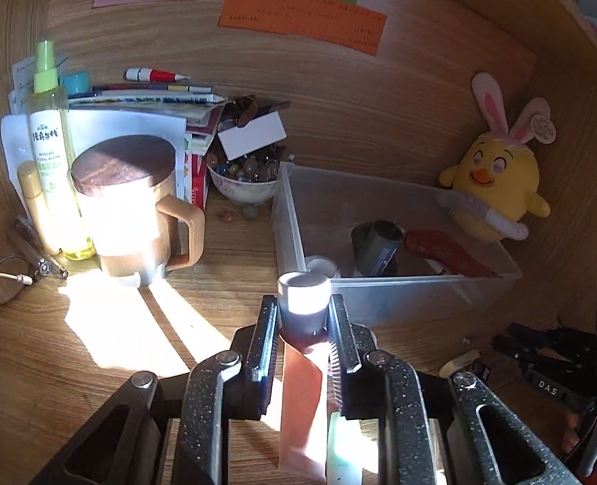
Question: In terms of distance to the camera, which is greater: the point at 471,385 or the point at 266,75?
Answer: The point at 266,75

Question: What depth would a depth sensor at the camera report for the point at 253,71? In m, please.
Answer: 0.312 meters

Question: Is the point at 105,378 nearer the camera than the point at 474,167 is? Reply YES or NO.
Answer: YES

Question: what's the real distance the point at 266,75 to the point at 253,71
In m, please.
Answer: 0.017 meters

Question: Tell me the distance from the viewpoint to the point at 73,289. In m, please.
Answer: 0.209 meters

